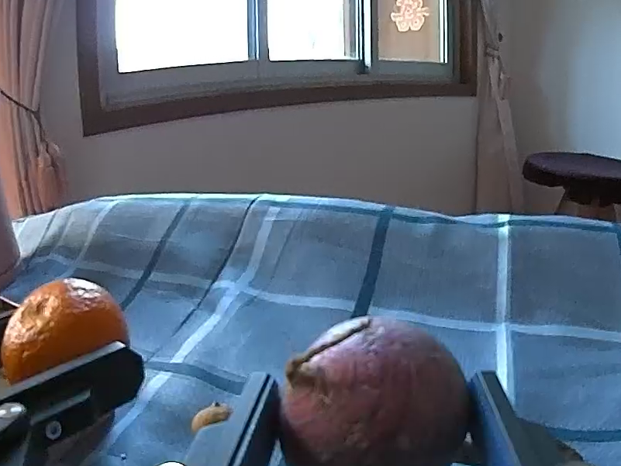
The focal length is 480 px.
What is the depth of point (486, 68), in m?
2.260
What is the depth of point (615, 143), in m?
2.162
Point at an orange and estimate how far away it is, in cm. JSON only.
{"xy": [71, 317], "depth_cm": 12.0}
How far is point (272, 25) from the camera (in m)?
1.500
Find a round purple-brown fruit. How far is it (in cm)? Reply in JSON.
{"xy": [377, 401], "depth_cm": 9.5}
